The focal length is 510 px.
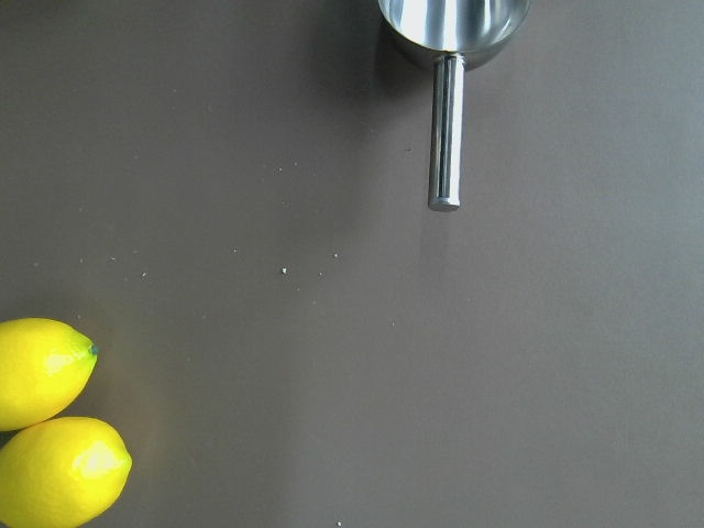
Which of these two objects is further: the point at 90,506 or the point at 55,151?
the point at 55,151

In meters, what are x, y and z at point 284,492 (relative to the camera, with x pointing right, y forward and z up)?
(-0.048, 0.350, -0.158)

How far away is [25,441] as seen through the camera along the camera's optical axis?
0.995ft

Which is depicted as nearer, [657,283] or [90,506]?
[90,506]

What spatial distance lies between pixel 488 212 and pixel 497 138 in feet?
0.176

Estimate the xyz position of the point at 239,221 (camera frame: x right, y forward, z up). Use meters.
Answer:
(-0.081, 0.360, 0.029)

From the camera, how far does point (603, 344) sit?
13.86 inches

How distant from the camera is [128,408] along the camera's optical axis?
0.354 meters

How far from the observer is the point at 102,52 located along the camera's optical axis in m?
0.366

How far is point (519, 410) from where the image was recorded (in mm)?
351

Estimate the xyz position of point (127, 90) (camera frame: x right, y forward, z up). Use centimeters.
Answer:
(-16.3, 36.5, 12.3)

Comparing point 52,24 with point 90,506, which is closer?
point 90,506

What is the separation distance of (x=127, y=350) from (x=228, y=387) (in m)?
0.076

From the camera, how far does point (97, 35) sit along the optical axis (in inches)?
14.45

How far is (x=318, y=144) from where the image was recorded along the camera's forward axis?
36.2 centimetres

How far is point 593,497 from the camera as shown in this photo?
34.7 centimetres

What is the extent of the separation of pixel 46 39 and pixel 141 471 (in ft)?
1.038

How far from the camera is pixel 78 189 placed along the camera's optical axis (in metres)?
0.362

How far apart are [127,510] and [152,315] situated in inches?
5.35

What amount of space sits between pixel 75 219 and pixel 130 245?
0.044m

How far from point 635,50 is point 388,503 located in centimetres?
36.3
